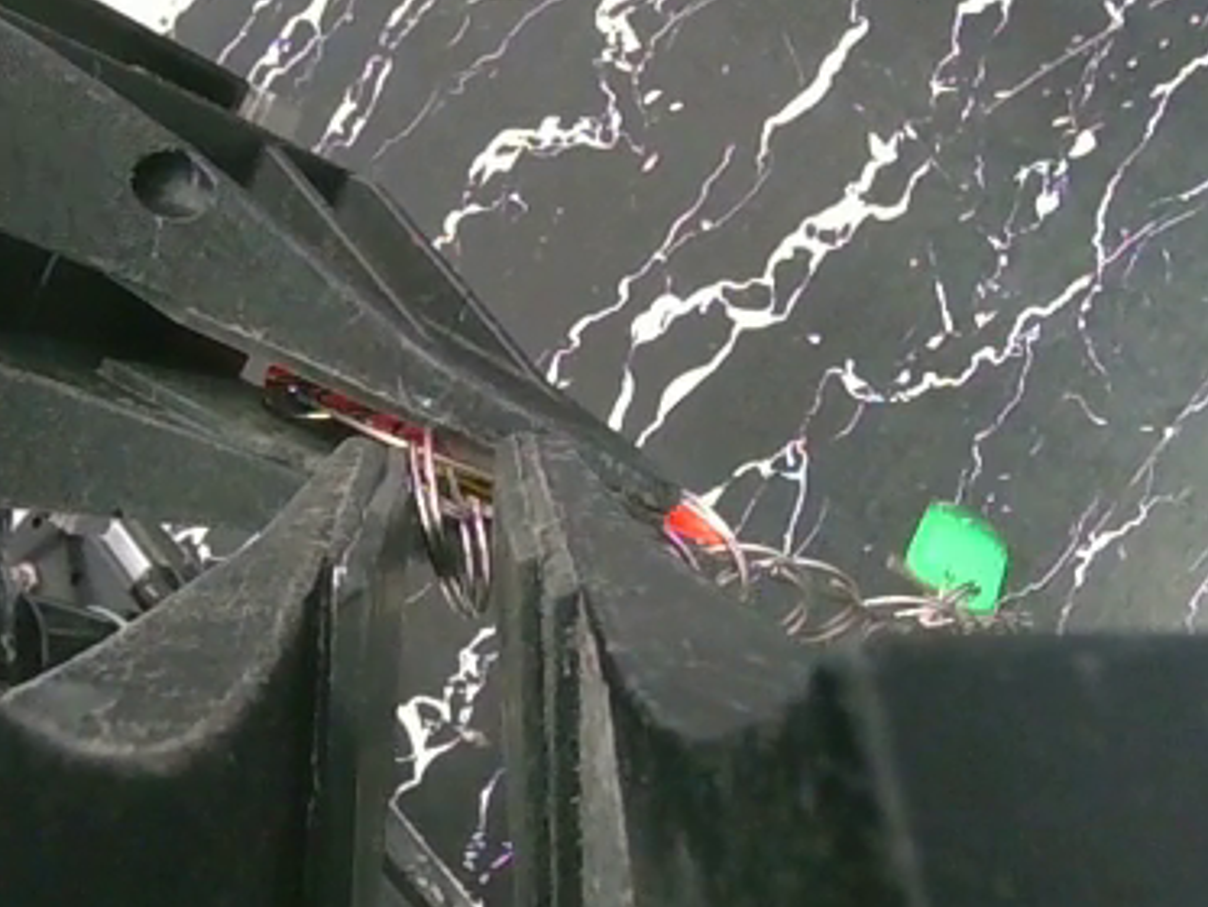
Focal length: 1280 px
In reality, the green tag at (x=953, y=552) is 1.1 inches wide.
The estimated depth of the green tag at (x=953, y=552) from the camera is 14.3 inches.
